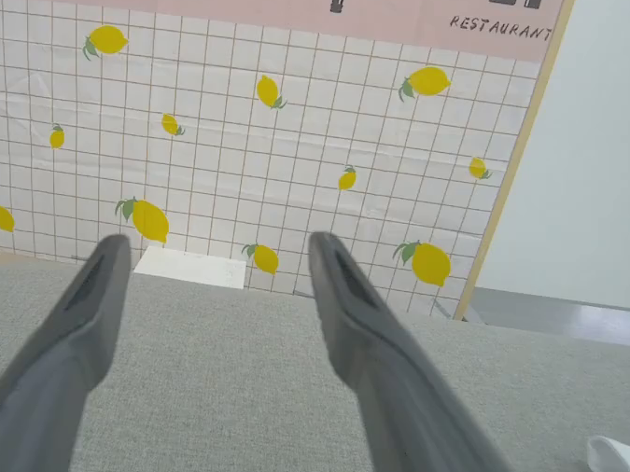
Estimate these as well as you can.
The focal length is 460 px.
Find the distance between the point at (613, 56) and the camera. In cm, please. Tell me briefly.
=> About 109.3 centimeters.
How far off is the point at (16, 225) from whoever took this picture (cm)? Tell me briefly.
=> I'd estimate 91.8 centimeters.
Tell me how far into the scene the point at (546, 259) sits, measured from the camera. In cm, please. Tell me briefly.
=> 127.5 centimeters from the camera.
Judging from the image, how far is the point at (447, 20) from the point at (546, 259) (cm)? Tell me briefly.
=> Close to 68.4 centimeters.
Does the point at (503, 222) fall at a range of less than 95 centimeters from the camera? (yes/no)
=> No.
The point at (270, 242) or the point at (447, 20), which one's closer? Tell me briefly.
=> It's the point at (447, 20).
